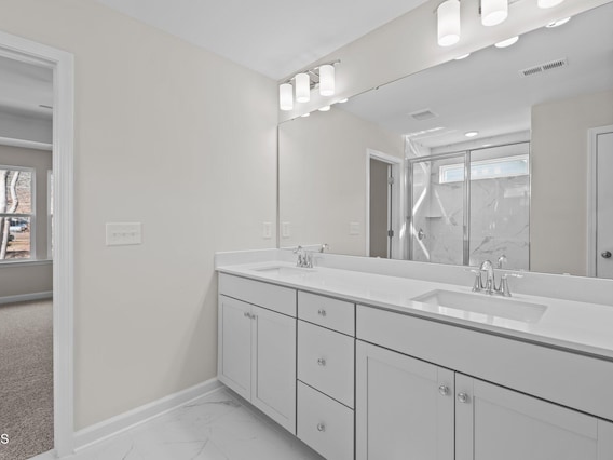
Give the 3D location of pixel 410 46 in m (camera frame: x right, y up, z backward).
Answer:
(0.58, 1.02, -1.79)

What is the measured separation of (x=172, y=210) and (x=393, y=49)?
1.64 m

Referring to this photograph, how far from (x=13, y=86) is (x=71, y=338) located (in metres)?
2.94

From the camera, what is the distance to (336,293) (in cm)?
141

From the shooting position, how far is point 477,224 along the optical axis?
1.55m

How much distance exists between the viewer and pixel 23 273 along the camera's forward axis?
485 centimetres

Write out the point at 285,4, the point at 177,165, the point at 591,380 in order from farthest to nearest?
the point at 177,165 > the point at 285,4 > the point at 591,380

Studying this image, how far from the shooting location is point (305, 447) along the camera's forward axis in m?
1.67

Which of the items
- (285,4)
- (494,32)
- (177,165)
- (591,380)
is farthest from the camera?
(177,165)

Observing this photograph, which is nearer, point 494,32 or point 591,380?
point 591,380

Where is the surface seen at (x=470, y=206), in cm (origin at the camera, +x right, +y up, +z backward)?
(81, 11, -158)

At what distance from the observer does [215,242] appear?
227 centimetres

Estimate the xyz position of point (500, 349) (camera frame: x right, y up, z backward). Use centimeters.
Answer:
(58, -36, -95)

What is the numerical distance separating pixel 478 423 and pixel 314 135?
1.97 m

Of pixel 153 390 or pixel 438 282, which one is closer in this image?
pixel 438 282

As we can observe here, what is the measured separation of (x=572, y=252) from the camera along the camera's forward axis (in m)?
1.29

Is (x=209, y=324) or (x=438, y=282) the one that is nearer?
(x=438, y=282)

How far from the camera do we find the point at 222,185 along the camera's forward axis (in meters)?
2.30

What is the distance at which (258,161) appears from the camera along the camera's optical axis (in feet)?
8.22

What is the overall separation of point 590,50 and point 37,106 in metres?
4.98

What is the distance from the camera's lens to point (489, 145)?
1.52 m

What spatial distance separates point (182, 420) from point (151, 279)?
0.85 metres

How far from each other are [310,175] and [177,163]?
0.91 meters
